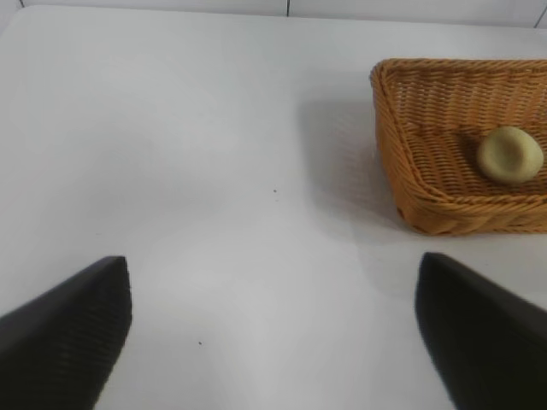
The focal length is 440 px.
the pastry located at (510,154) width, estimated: 6 cm
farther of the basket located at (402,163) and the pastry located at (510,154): the pastry
